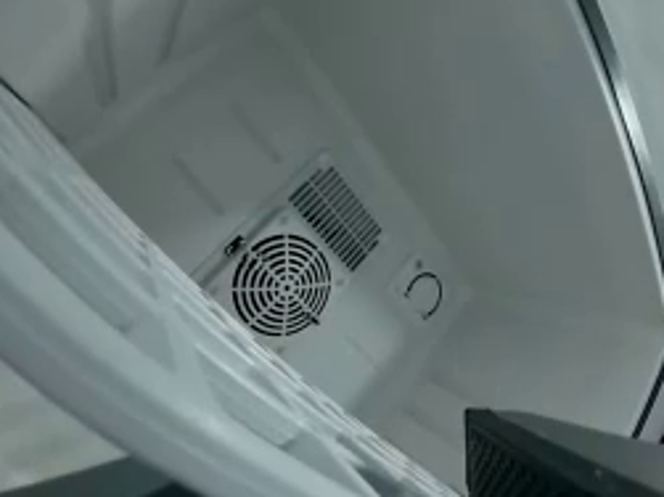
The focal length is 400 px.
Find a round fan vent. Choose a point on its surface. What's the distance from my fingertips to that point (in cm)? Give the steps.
Where the fingertips would meet: pixel (403, 395), depth: about 11.0 cm
Round fan vent: pixel (281, 284), depth: about 30.2 cm
Forward = object depth - fingertip depth = 30.2 - 11.0 = 19.2 cm
Right of the fingertips: about -8.2 cm
Down from the fingertips: about 0.2 cm
Straight-line distance = sqrt(forward^2 + right^2 + down^2) = sqrt(19.2^2 + (-8.2)^2 + 0.2^2) = 20.9 cm
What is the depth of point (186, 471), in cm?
4.2
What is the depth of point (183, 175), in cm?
26.1
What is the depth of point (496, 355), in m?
0.344
